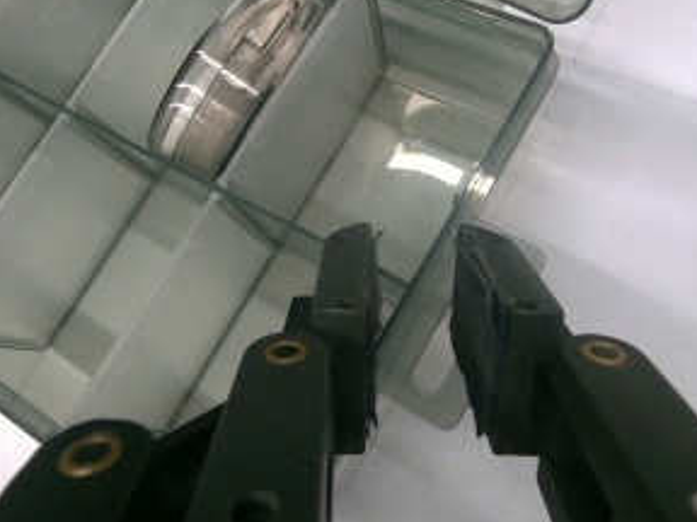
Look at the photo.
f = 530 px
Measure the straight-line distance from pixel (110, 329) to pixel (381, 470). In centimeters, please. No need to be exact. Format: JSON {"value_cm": 9}
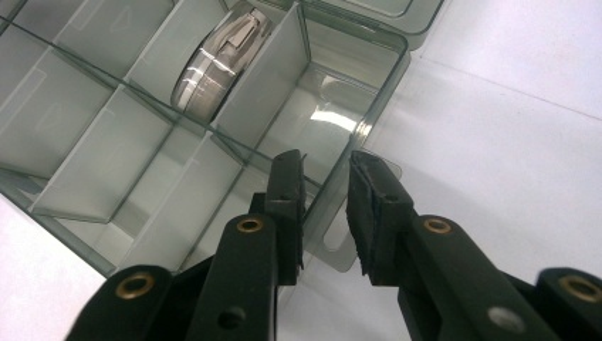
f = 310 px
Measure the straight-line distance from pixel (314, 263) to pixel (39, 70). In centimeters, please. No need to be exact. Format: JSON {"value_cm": 16}
